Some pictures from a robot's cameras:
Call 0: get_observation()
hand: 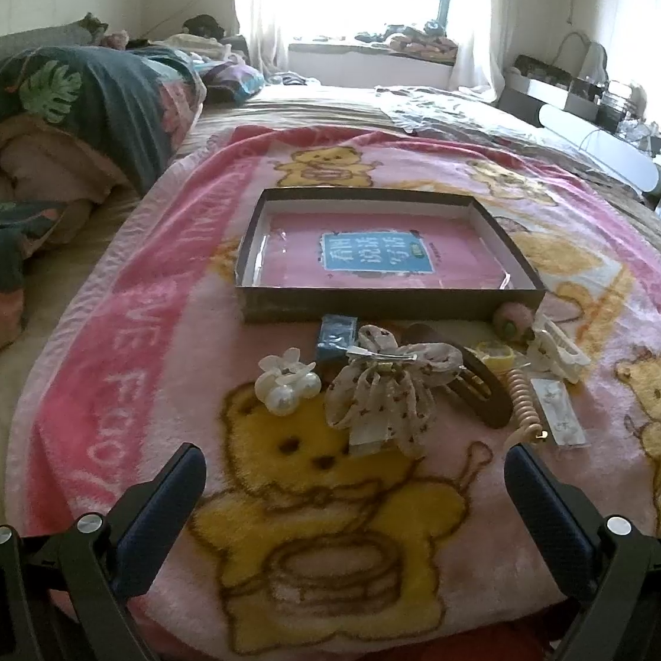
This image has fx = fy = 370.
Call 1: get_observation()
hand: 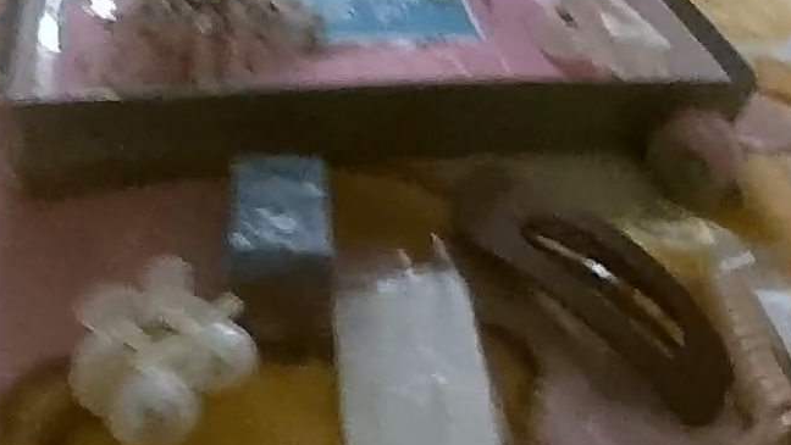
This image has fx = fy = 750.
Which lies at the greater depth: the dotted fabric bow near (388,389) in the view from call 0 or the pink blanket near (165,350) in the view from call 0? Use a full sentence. Between the dotted fabric bow near (388,389) in the view from call 0 and the pink blanket near (165,350) in the view from call 0, the more distant from the lens is the pink blanket.
